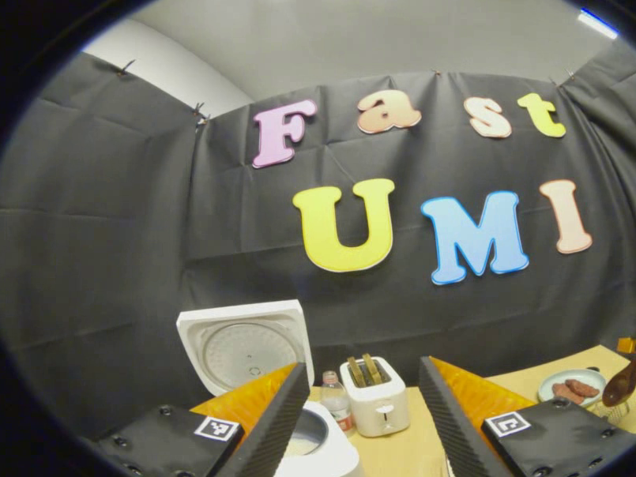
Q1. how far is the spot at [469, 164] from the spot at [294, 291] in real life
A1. About 33.1 in apart.

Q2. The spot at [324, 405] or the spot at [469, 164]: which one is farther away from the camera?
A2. The spot at [469, 164] is the more distant one.

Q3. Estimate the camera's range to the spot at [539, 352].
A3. Roughly 22.7 in.

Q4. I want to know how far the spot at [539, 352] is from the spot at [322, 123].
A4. Around 55.0 in, point to point.

